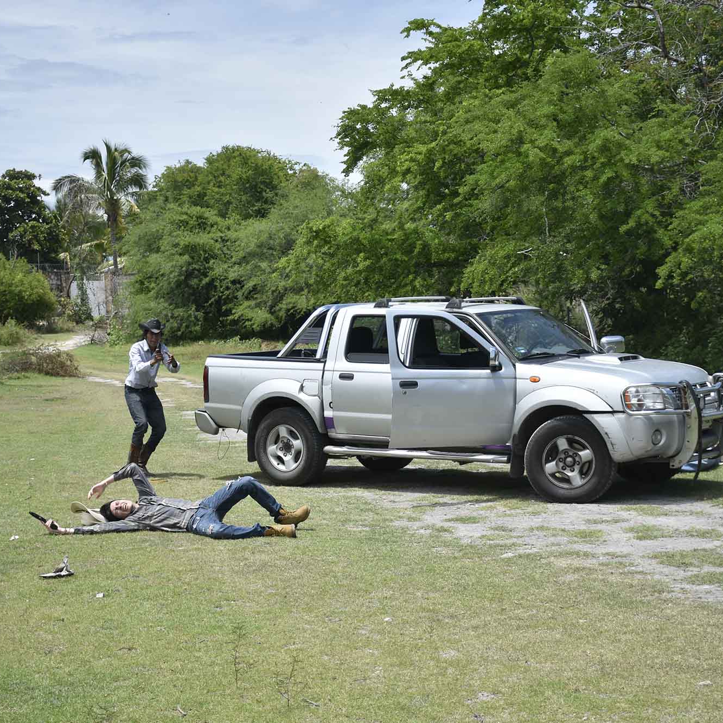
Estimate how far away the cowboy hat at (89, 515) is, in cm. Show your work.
Endpoints: (70, 506), (108, 521)
Physical span: about 34.8 cm
Span in the image = sqrt((108 - 70)^2 + (521 - 506)^2) = 41 px
Focal length: about 1110 px
Distance from the camera = focal length * physical span / span in the image = 1110 * 34.8 / 41 = 942.1 cm
